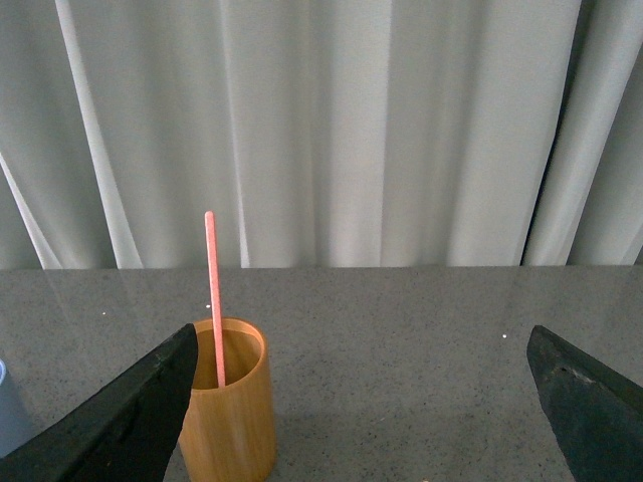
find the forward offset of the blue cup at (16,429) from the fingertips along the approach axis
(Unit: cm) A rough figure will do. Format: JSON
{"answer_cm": 14}
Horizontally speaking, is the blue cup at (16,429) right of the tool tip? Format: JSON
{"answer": false}
